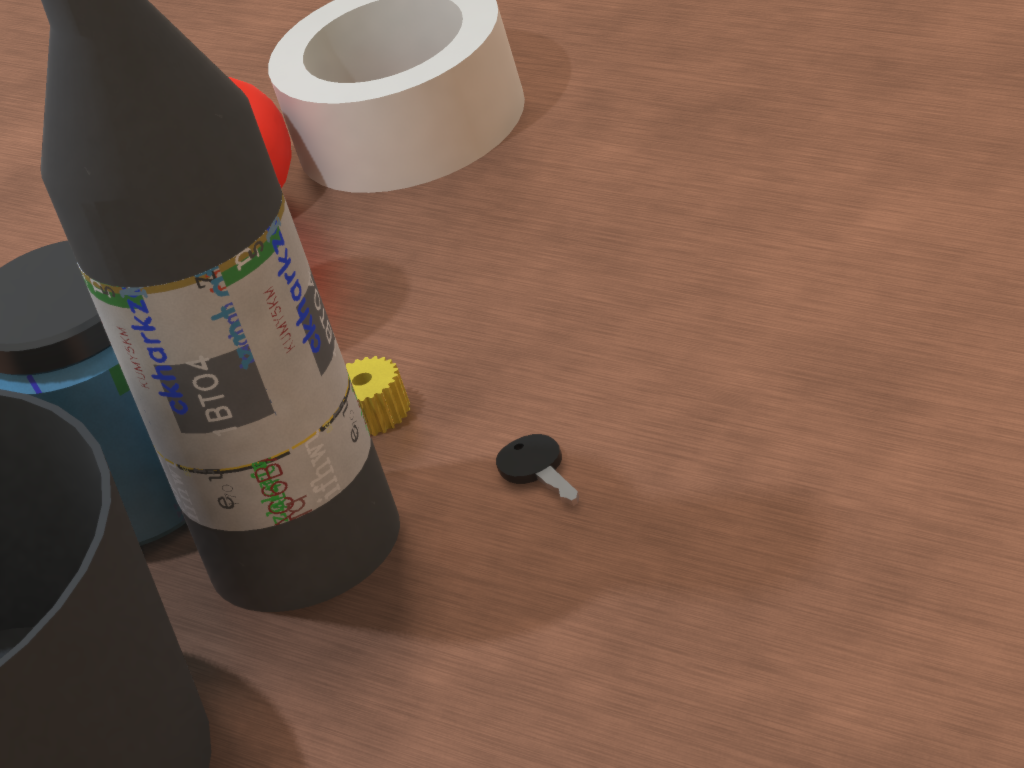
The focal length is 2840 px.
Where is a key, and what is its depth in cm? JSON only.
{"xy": [535, 465], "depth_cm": 108.0}
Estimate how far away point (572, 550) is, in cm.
103.9
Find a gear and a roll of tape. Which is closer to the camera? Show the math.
Gear: at (379, 392), depth: about 112.1 cm
Roll of tape: at (404, 108), depth: about 125.4 cm
Depths: 112.1 < 125.4
Answer: gear
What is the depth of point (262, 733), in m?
1.001
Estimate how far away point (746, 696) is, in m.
0.952
